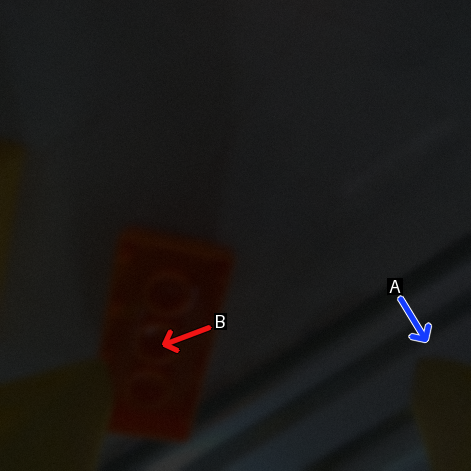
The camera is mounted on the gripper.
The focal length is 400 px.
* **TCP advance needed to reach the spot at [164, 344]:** 2.2 centimeters
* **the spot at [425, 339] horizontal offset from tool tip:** right by 5.8 centimeters
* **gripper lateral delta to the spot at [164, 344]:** left by 2.8 centimeters
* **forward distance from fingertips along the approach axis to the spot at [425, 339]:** 4.0 centimeters
